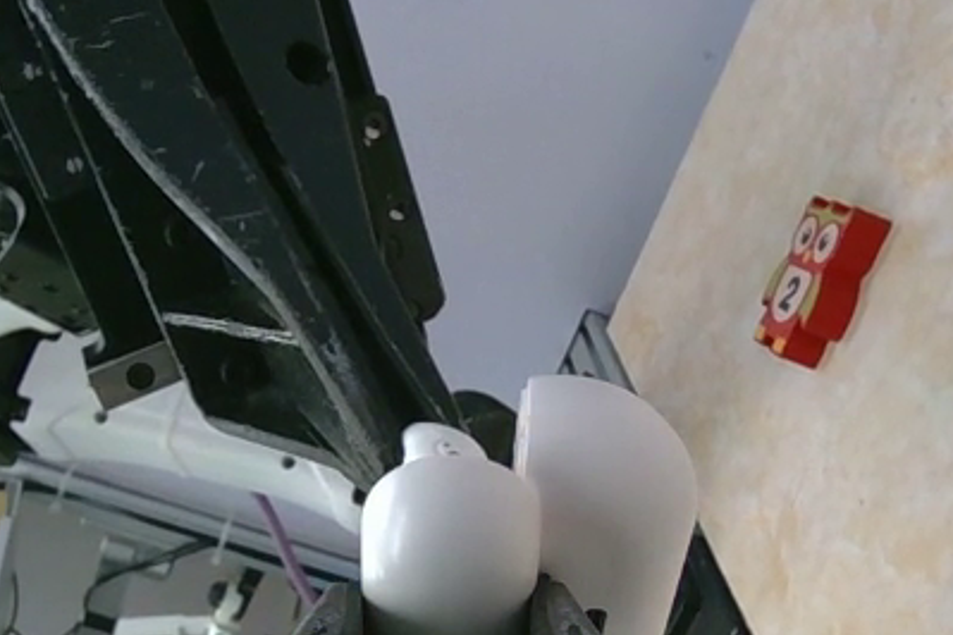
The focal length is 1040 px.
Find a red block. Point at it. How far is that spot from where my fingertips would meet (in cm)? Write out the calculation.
Where the fingertips would meet: pixel (455, 603), depth ≈ 14.9 cm
Red block: pixel (837, 239), depth ≈ 43.6 cm
Ahead = object depth - fingertip depth = 43.6 - 14.9 = 28.7 cm
Right of the fingertips ≈ 15.4 cm
Down from the fingertips ≈ -11.4 cm
Distance = sqrt(ahead^2 + right^2 + down^2) = sqrt(28.7^2 + 15.4^2 + (-11.4)^2) = 34.5 cm
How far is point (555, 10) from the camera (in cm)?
73.5
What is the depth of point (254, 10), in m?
0.180
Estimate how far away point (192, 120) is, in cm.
17.6
